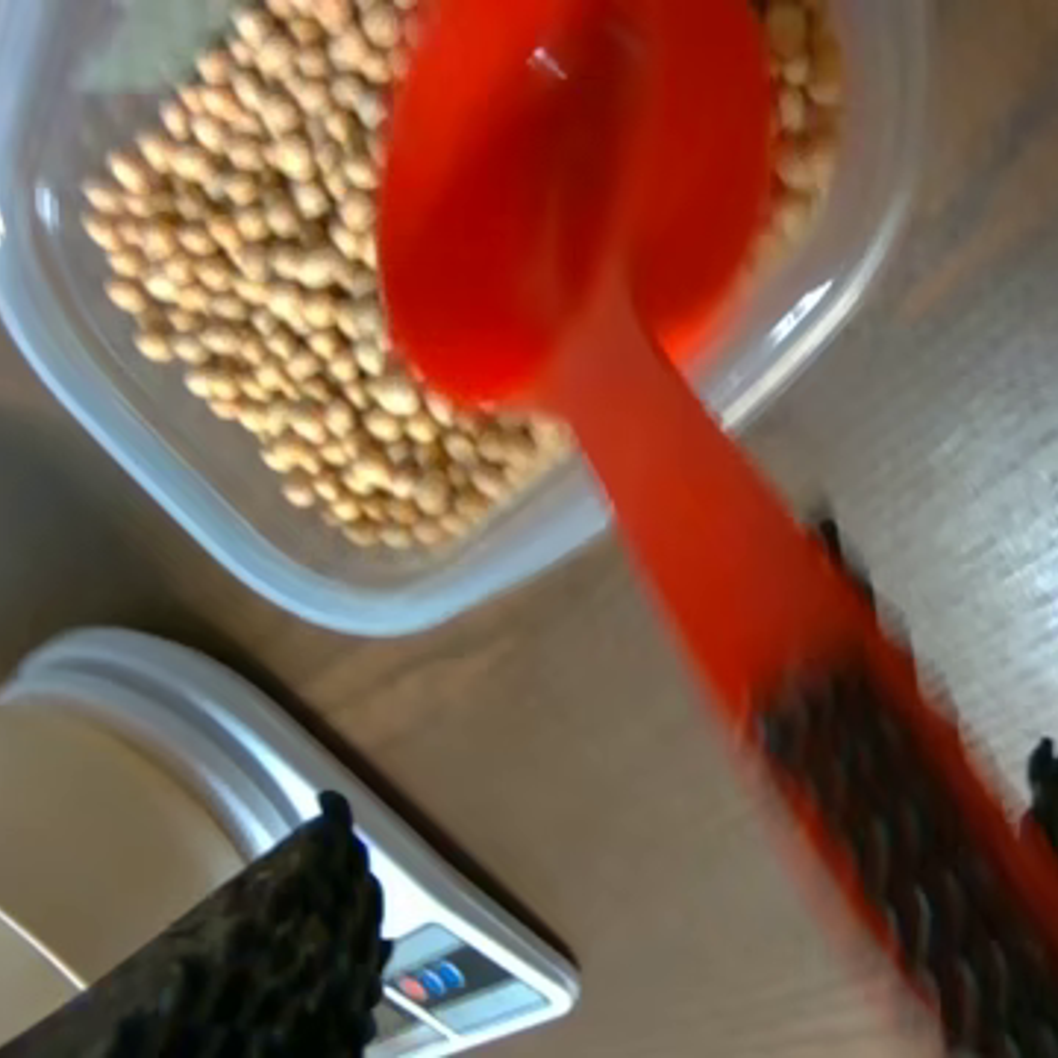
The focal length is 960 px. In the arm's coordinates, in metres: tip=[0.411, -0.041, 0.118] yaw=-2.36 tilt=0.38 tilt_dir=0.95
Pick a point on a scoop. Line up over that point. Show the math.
Scoop: pixel (562, 186)
Where the gripper would land: (895, 420)
Error right in the picture ≈ -0.033 m
Error up in the picture ≈ 0.056 m
Picture right, in the arm's axes = (cos(yaw), sin(yaw)) = (cos(-2.36), sin(-2.36)) = (-0.710, -0.704)
Picture up, in the arm's axes = (-sin(yaw), cos(yaw)) = (0.704, -0.710)
Move = error right · picture right + error up · picture up = -0.033 · (-0.710, -0.704) + 0.056 · (0.704, -0.710) = (0.063, -0.017) m
New position = tip + move = (0.411, -0.041) + (0.063, -0.017) = (0.474, -0.058) m
Distance to move = √(0.063² + (-0.017)²) = 0.065 m
Lined up already (within 0.02 m)? 0.065 ≥ 0.02, so no
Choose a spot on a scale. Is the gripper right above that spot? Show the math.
Scale: pixel (483, 983)
Where the gripper would land: (895, 420)
Error right in the picture ≈ -0.119 m
Error up in the picture ≈ -0.231 m
Picture right, in the arm's axes = (cos(yaw), sin(yaw)) = (cos(-2.36), sin(-2.36)) = (-0.710, -0.704)
Picture up, in the arm's axes = (-sin(yaw), cos(yaw)) = (0.704, -0.710)
Move = error right · picture right + error up · picture up = -0.119 · (-0.710, -0.704) + (-0.231) · (0.704, -0.710) = (-0.078, 0.248) m
New position = tip + move = (0.411, -0.041) + (-0.078, 0.248) = (0.333, 0.207) m
Distance to move = √((-0.078)² + 0.248²) = 0.260 m
Lined up (within 0.02 m)? 0.260 ≥ 0.02, so no
